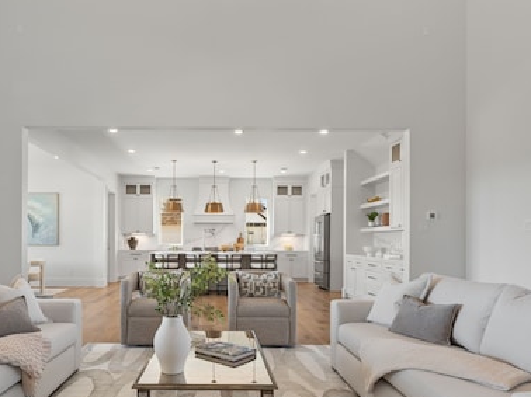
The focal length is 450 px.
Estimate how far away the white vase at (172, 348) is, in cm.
258.8
